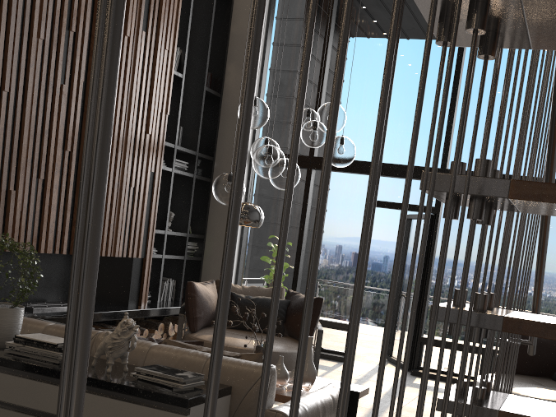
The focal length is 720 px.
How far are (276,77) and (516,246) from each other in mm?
8112

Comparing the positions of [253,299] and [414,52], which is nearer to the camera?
[253,299]

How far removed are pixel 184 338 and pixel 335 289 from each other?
2704 millimetres

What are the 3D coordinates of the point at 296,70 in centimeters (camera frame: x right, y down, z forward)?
(25, -176, 970)

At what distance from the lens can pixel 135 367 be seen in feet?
11.5

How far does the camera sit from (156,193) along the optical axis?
829 cm

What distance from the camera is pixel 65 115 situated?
6847mm

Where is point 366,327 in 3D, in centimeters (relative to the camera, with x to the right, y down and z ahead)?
(164, 221, 1322)

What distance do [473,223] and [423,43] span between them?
829 centimetres

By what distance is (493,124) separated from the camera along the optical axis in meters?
8.62

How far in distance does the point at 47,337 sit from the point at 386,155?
6.25 meters

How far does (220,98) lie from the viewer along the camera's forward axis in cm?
975

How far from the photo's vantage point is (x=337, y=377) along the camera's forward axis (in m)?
7.73

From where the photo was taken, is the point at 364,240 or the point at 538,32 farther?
the point at 538,32

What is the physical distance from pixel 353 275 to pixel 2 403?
619 cm

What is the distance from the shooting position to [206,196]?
31.9ft

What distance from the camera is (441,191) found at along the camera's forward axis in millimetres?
1127

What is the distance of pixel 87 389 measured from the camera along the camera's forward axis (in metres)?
3.20

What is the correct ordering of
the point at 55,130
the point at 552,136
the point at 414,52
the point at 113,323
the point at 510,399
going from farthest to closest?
the point at 414,52 → the point at 113,323 → the point at 55,130 → the point at 552,136 → the point at 510,399

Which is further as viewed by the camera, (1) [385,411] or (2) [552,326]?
(1) [385,411]

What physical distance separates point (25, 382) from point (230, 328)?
4308mm

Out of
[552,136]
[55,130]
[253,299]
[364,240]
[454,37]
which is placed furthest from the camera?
[253,299]

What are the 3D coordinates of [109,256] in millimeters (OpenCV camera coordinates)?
(-1731, 501, 7558)
